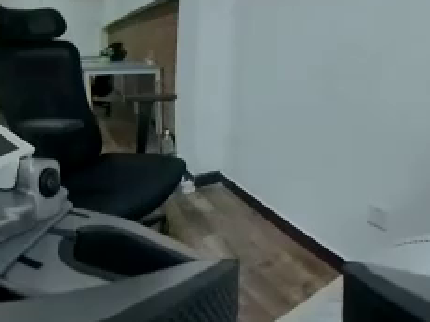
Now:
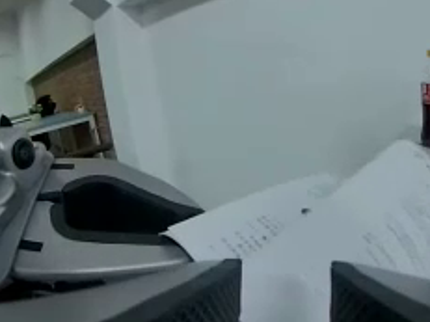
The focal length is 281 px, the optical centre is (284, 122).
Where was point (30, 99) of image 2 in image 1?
[103, 43]
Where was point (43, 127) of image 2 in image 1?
[109, 70]
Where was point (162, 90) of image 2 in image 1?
[234, 57]
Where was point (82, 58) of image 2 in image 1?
[162, 12]
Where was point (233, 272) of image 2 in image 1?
on the gripper
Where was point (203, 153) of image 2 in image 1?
[261, 130]
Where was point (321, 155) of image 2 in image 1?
[390, 160]
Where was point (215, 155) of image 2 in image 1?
[272, 135]
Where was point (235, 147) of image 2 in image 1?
[296, 131]
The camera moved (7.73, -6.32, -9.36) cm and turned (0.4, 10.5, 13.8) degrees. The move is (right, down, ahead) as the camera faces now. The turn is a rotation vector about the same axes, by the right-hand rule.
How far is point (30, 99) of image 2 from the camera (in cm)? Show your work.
Same point in image 1: (103, 43)
Lens distortion: too large to triangulate
Estimated depth ≈ 428.1 cm
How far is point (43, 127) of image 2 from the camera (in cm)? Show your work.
Same point in image 1: (109, 70)
Lens distortion: too large to triangulate
Estimated depth ≈ 218.6 cm
